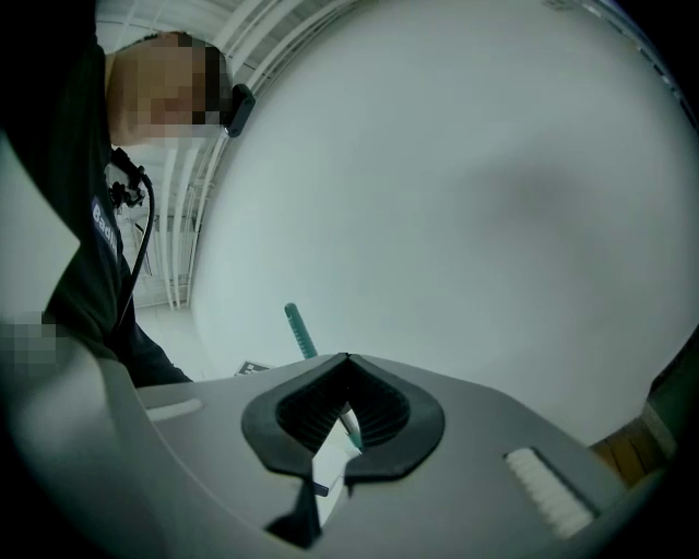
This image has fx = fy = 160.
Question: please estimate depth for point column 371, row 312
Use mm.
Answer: 479

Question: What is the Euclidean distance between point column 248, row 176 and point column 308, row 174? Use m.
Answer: 0.563

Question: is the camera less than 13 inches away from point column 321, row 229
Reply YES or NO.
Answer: NO

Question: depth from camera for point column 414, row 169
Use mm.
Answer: 362

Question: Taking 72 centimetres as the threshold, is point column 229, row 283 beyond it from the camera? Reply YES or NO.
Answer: YES

